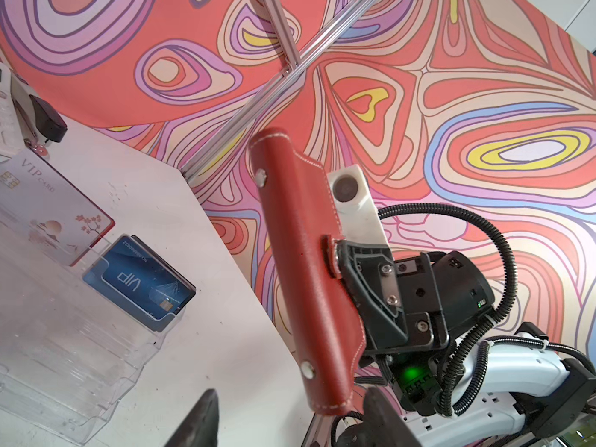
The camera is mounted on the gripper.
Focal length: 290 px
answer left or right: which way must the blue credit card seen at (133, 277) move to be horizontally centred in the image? Right
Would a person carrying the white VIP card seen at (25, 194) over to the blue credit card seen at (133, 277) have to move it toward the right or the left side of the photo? Right
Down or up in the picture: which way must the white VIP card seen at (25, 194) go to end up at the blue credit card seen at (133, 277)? Down
